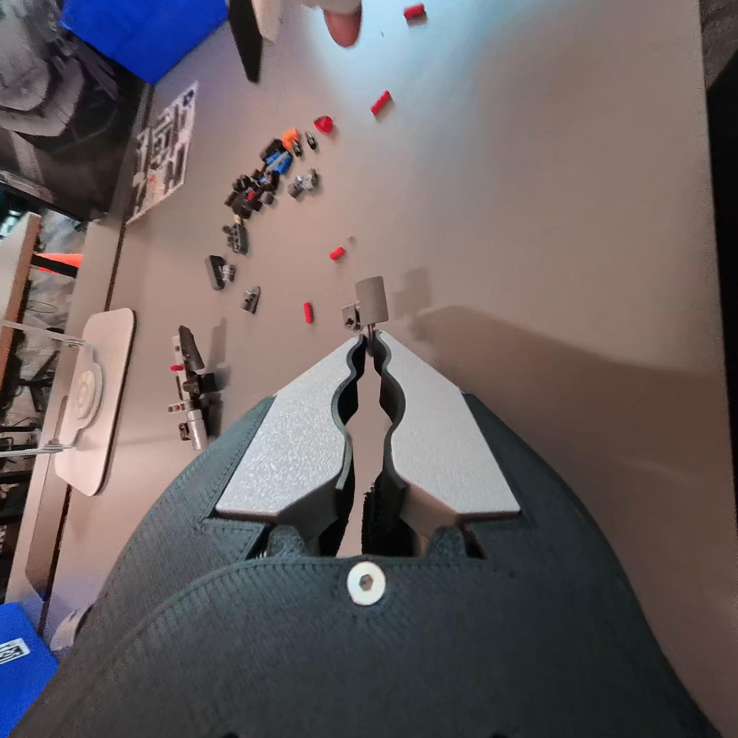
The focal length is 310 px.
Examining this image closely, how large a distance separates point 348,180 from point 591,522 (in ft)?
0.784

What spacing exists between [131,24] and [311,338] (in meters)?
0.514

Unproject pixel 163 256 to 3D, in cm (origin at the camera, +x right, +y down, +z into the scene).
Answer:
(-24.1, -13.2, 36.3)

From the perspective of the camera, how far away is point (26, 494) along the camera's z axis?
2.933 metres

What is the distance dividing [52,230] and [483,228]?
6.208 metres

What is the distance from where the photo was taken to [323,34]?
0.267 metres

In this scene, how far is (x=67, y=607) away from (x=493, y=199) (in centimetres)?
57.4

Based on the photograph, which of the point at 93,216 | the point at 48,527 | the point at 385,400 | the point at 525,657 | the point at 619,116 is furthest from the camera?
the point at 93,216

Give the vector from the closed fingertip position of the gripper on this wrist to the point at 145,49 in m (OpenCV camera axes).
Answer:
(-0.303, -0.418, 0.268)

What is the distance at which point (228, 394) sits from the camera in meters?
0.257

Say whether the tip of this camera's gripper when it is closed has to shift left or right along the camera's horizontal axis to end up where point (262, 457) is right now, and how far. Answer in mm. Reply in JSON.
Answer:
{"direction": "left", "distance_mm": 26}

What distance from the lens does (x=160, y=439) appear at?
30.1 cm

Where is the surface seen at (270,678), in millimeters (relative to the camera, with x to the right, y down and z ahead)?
(-13, 40, 40)

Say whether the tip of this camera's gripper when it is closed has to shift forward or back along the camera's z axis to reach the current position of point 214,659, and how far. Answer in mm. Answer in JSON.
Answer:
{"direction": "back", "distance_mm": 110}

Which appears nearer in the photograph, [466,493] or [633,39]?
[466,493]

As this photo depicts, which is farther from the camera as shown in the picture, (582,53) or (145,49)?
(145,49)

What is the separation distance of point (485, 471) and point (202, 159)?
439 millimetres

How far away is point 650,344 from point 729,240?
0.046m

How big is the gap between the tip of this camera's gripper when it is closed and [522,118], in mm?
142

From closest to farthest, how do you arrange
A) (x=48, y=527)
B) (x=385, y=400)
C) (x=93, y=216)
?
(x=385, y=400) < (x=48, y=527) < (x=93, y=216)

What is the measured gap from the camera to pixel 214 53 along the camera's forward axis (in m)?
0.379

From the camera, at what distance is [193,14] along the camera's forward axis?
37.2 cm

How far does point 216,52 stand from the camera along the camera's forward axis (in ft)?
1.232

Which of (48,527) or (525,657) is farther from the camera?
(48,527)

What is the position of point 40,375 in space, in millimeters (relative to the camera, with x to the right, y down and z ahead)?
(-3132, 64, 2956)

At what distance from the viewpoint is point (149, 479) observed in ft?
0.986

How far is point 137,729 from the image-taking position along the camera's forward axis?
0.037 metres
